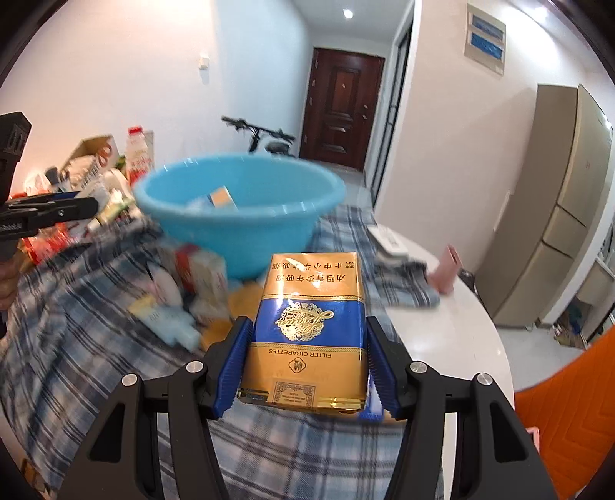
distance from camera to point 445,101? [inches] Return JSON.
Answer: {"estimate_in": 40.5}
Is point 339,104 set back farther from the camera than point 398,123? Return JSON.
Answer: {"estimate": true}
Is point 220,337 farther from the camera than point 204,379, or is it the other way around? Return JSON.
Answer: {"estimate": "point 220,337"}
